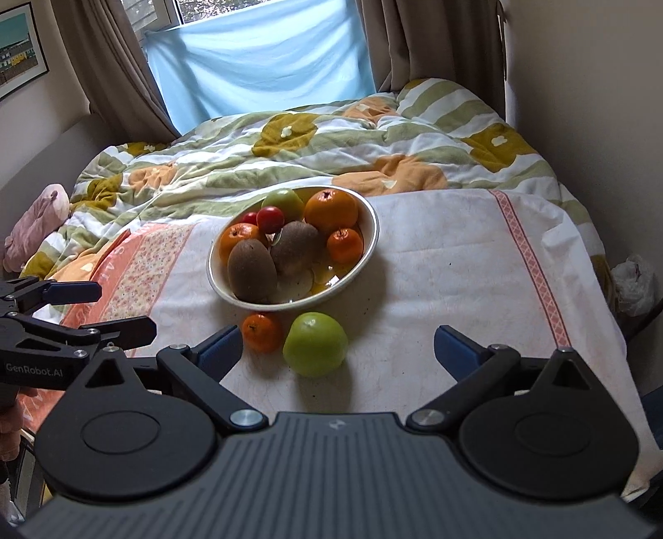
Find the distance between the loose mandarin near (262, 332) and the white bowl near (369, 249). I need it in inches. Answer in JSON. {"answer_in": 5.1}
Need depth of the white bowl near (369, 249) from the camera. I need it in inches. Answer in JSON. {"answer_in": 12.0}
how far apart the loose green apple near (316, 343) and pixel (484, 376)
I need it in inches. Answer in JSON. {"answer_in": 7.0}
